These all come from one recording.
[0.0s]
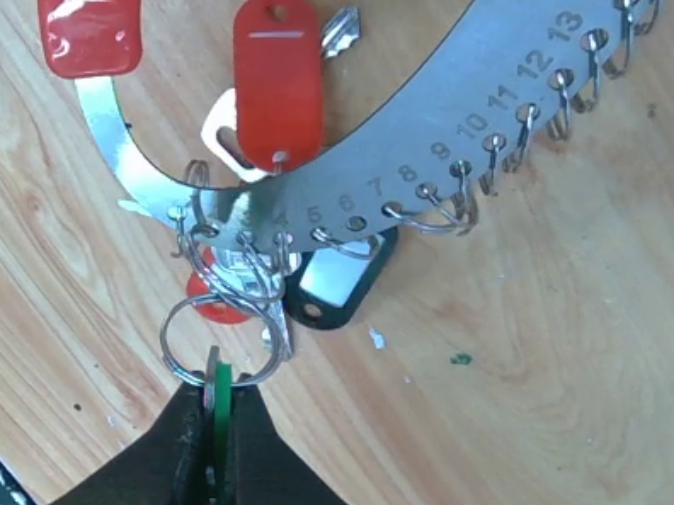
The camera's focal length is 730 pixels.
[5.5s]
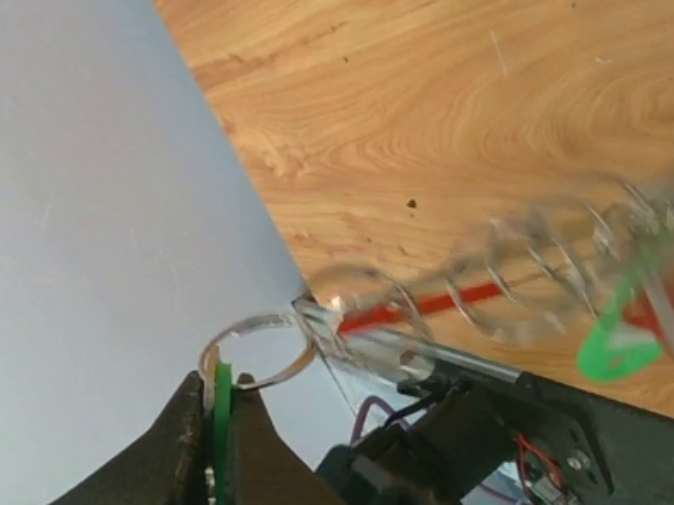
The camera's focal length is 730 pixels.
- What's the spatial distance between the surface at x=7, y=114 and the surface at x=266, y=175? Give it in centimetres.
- 24.7 centimetres
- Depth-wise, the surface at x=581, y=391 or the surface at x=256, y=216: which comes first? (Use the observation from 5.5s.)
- the surface at x=581, y=391
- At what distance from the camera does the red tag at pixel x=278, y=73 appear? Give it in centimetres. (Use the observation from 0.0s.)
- 17.8 centimetres
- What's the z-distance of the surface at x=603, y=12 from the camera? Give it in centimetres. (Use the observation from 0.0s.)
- 13.0 centimetres
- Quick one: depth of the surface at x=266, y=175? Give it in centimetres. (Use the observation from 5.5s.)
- 67.1 centimetres
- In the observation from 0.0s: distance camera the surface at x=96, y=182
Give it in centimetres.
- 21.3 centimetres
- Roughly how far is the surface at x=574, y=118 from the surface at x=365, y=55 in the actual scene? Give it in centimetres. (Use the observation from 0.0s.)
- 5.7 centimetres
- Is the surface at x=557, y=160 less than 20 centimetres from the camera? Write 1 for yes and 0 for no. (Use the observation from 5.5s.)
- 0
